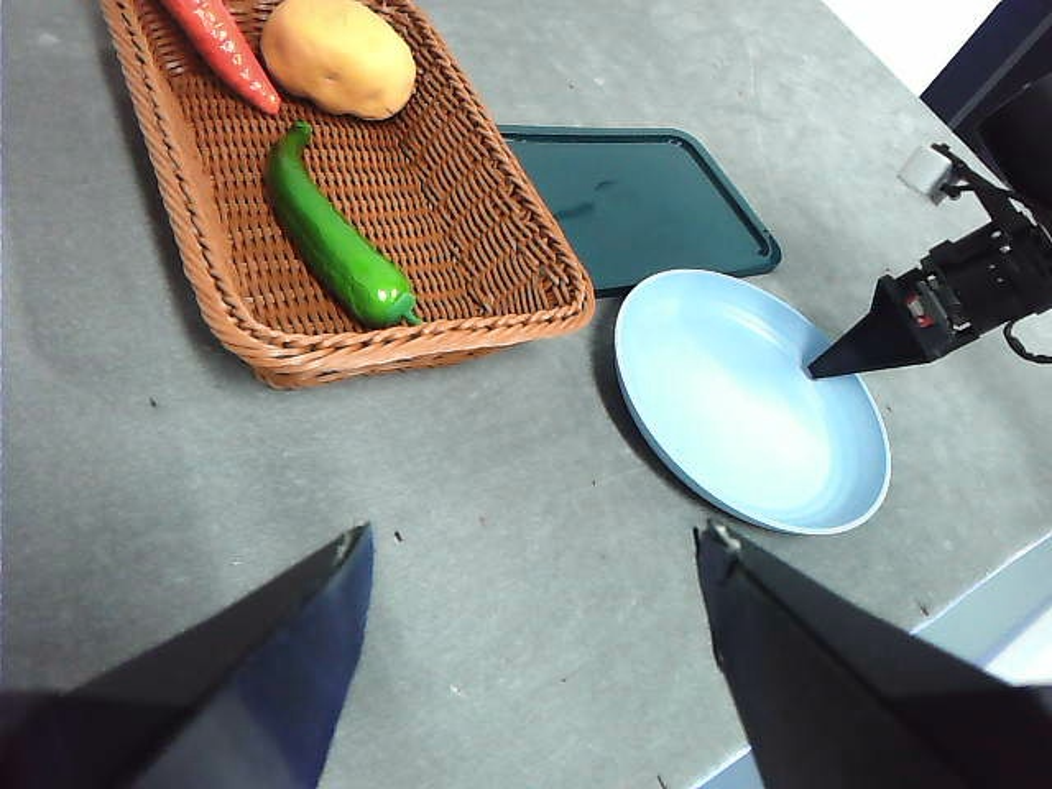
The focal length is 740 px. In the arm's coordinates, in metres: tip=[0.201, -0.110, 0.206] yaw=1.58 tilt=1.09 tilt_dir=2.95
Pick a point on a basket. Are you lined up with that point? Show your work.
Basket: at (198, 216)
Where the gripper would land if lowered straight down: below the picture
Offset right in the picture ≈ -0.107 m
Offset up in the picture ≈ 0.203 m
Picture right, in the arm's axes = (cos(yaw), sin(yaw)) = (cos(1.58), sin(1.58)) = (-0.009, 1.000)
Picture up, in the arm's axes = (-sin(yaw), cos(yaw)) = (-1.000, -0.009)
Move = offset right · picture right + offset up · picture up = -0.107 · (-0.009, 1.000) + 0.203 · (-1.000, -0.009) = (-0.202, -0.109) m
New position = tip + move = (0.201, -0.110) + (-0.202, -0.109) = (-0.001, -0.219) m
Length of the move = √((-0.202)² + (-0.109)²) = 0.230 m
Lined up (within 0.02 m)? 0.230 ≥ 0.02, so no
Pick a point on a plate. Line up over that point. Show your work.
Plate: at (773, 475)
Where the gripper would land if lowered straight down: below the picture
Offset right in the picture ≈ 0.234 m
Offset up in the picture ≈ 0.195 m
Picture right, in the arm's axes = (cos(yaw), sin(yaw)) = (cos(1.58), sin(1.58)) = (-0.009, 1.000)
Picture up, in the arm's axes = (-sin(yaw), cos(yaw)) = (-1.000, -0.009)
Move = offset right · picture right + offset up · picture up = 0.234 · (-0.009, 1.000) + 0.195 · (-1.000, -0.009) = (-0.197, 0.232) m
New position = tip + move = (0.201, -0.110) + (-0.197, 0.232) = (0.004, 0.122) m
Length of the move = √((-0.197)² + 0.232²) = 0.304 m
Lined up before moving (within 0.02 m)? 0.304 ≥ 0.02, so no
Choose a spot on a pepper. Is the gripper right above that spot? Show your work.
Pepper: at (339, 245)
Where the gripper would land if lowered straight down: below the picture
Offset right in the picture ≈ -0.049 m
Offset up in the picture ≈ 0.233 m
Picture right, in the arm's axes = (cos(yaw), sin(yaw)) = (cos(1.58), sin(1.58)) = (-0.009, 1.000)
Picture up, in the arm's axes = (-sin(yaw), cos(yaw)) = (-1.000, -0.009)
Move = offset right · picture right + offset up · picture up = -0.049 · (-0.009, 1.000) + 0.233 · (-1.000, -0.009) = (-0.233, -0.051) m
New position = tip + move = (0.201, -0.110) + (-0.233, -0.051) = (-0.032, -0.161) m
Length of the move = √((-0.233)² + (-0.051)²) = 0.239 m
Lined up (within 0.02 m)? 0.239 ≥ 0.02, so no
